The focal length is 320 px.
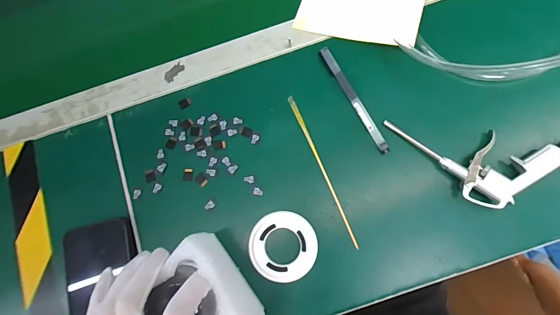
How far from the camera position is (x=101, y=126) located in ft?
1.384

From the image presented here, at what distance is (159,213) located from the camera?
0.381 metres

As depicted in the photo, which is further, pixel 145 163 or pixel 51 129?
pixel 51 129

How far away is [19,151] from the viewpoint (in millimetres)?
443

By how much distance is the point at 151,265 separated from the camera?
0.925 ft

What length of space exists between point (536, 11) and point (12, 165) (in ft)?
2.342

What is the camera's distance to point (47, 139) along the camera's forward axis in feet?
1.418

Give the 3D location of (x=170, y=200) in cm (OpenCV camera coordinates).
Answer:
(-12.9, 5.1, 38.2)

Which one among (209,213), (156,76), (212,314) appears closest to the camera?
(212,314)

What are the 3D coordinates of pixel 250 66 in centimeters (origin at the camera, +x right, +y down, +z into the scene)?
(-3.6, -11.4, 40.2)

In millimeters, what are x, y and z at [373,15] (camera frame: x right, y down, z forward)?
(117, -177, 404)

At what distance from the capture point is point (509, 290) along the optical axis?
0.980 meters

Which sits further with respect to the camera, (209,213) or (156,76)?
(156,76)

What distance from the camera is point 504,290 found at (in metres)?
0.989

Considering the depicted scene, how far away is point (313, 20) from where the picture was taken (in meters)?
0.412

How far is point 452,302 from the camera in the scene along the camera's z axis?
1.071 metres

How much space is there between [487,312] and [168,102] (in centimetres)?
114.3

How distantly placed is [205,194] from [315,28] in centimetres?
24.7

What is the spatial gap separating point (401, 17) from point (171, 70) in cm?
29.5

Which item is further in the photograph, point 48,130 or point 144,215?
point 48,130

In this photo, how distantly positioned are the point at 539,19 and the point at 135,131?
52.7 cm

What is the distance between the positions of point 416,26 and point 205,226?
13.50 inches

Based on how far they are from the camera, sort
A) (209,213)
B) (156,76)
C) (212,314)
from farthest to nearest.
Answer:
(156,76)
(209,213)
(212,314)
